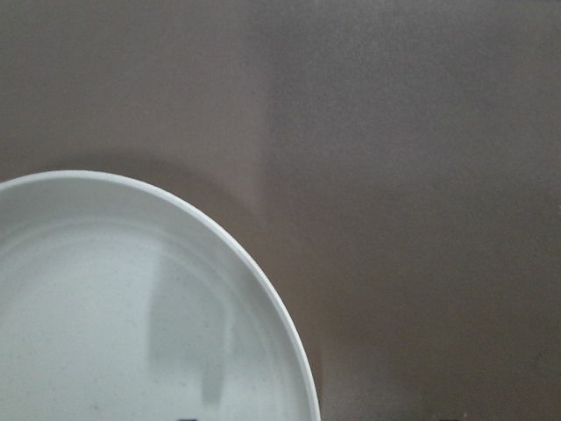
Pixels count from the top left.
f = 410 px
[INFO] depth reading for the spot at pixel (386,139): 0.17 meters
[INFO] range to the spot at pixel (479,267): 0.16 meters
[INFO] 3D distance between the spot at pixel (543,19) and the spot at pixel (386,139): 0.08 meters
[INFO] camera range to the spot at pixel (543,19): 0.16 meters
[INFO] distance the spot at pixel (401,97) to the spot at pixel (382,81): 0.01 meters
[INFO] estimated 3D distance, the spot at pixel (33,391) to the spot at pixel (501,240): 0.20 meters
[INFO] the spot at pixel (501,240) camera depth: 0.16 meters
